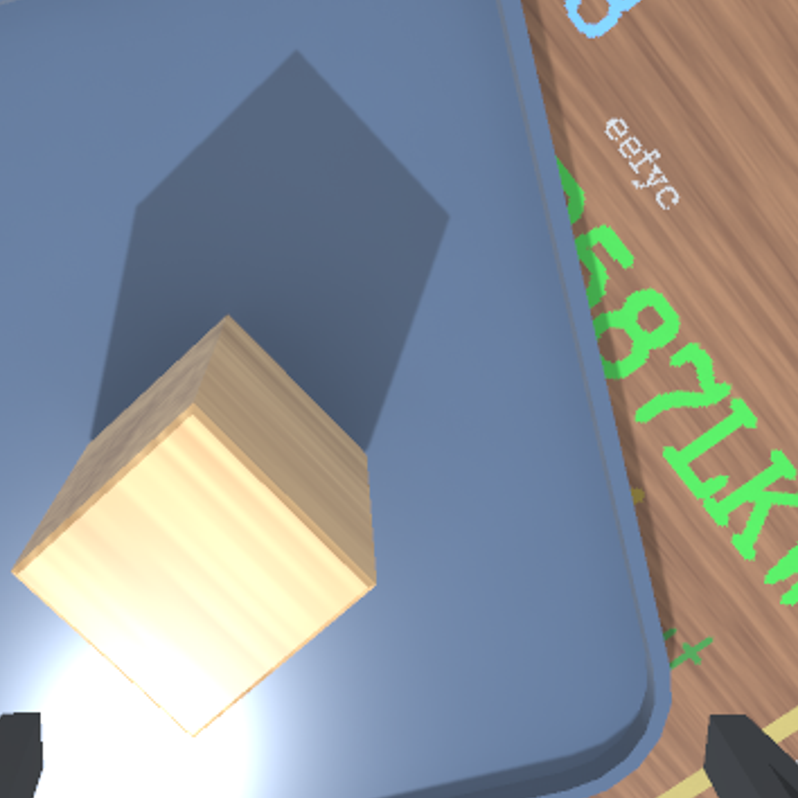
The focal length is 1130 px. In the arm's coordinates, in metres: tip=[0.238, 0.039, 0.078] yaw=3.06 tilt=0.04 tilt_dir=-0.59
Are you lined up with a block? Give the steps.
Block: at (208, 530)
Spot straight below the gripper: (353, 379)
Error right in the image: about -0.028 m
Error up in the image: about -0.008 m
Image right, in the arm's axes = (cos(yaw), sin(yaw)) = (cos(3.06), sin(3.06)) = (-0.997, 0.082)
Image up, in the arm's axes = (-sin(yaw), cos(yaw)) = (-0.082, -0.997)
Move = error right * image right + error up * image up = -0.028 * (-0.997, 0.082) + (-0.008) * (-0.082, -0.997) = (0.029, 0.006) m
New position = tip + move = (0.238, 0.039) + (0.029, 0.006) = (0.267, 0.045) m
Distance to move = sqrt(0.029^2 + 0.006^2) = 0.030 m
Lined up (within 0.02 m)? 0.030 >= 0.02, so no
